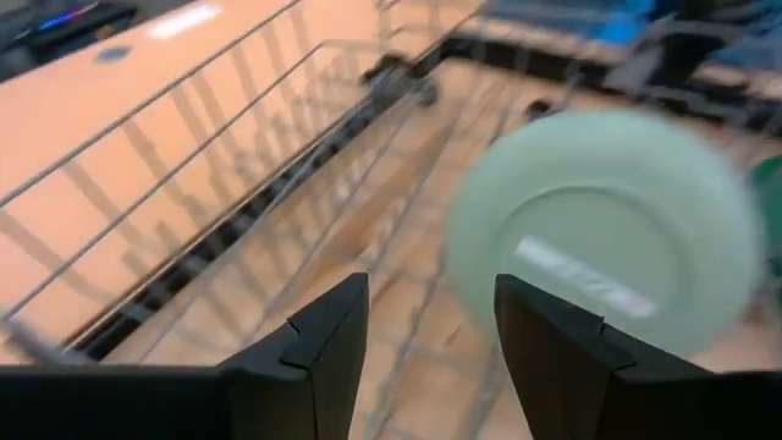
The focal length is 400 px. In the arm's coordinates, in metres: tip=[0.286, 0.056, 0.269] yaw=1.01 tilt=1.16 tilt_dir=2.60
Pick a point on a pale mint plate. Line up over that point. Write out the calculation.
Pale mint plate: at (604, 209)
Going straight down, the gripper lands: below the image
Offset right in the image ≈ 0.111 m
Offset up in the image ≈ 0.111 m
Image right, in the arm's axes = (cos(yaw), sin(yaw)) = (cos(1.01), sin(1.01)) = (0.532, 0.847)
Image up, in the arm's axes = (-sin(yaw), cos(yaw)) = (-0.847, 0.532)
Move = offset right * image right + offset up * image up = 0.111 * (0.532, 0.847) + 0.111 * (-0.847, 0.532) = (-0.035, 0.153) m
Goal = tip + move = (0.286, 0.056) + (-0.035, 0.153) = (0.251, 0.209) m
Distance to move = sqrt((-0.035)^2 + 0.153^2) = 0.157 m
Lined up before the move (within 0.02 m)? 0.157 >= 0.02, so no
